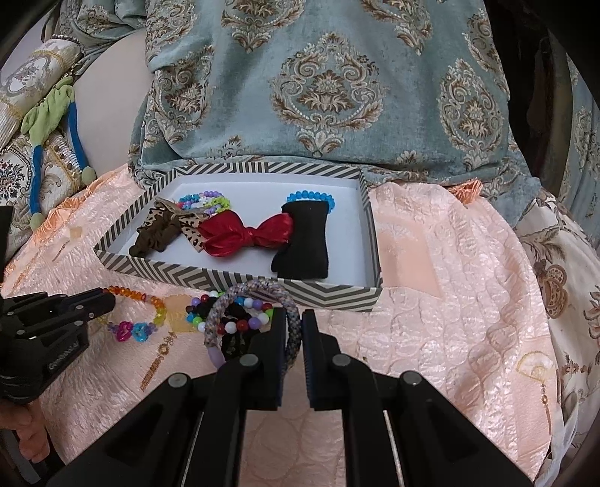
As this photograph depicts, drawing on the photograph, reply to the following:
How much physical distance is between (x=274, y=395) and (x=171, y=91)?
56.2 centimetres

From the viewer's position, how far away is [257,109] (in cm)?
36.9

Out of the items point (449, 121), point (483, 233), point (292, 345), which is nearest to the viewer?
point (292, 345)

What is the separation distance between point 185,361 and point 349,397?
0.482ft

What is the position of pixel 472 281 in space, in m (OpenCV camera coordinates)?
(0.213, 0.030, 0.204)

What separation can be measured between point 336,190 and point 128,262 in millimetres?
301

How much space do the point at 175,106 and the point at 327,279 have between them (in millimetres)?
482

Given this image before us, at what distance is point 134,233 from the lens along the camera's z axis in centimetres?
28.5

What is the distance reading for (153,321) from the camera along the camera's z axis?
0.606ft

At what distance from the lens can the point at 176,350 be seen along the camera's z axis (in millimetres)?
165

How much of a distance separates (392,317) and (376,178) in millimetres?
234

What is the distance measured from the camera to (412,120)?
30.4cm

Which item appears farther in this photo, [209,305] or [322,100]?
[322,100]

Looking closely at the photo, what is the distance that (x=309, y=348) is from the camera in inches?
3.48

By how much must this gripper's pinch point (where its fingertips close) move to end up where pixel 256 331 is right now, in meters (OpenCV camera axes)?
(-0.027, 0.023, 0.043)

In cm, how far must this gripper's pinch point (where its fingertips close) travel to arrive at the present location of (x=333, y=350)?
4.6

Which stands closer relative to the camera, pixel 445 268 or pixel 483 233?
pixel 445 268

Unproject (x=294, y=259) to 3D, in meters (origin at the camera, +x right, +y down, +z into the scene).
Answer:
(0.004, 0.003, 0.206)

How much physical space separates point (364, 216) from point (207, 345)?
0.223m

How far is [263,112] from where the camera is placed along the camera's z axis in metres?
0.369

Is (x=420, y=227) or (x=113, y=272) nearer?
(x=113, y=272)

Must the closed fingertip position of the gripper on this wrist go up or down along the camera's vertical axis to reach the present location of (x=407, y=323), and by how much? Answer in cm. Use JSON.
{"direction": "down", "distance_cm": 2.3}

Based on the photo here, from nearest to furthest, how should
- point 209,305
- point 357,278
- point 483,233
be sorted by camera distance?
point 209,305, point 357,278, point 483,233

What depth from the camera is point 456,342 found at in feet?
0.510

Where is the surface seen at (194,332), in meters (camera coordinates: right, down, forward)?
(-0.082, 0.067, 0.179)

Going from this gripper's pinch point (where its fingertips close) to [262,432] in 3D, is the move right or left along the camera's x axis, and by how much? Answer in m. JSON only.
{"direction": "left", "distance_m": 0.019}

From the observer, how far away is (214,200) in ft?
1.015
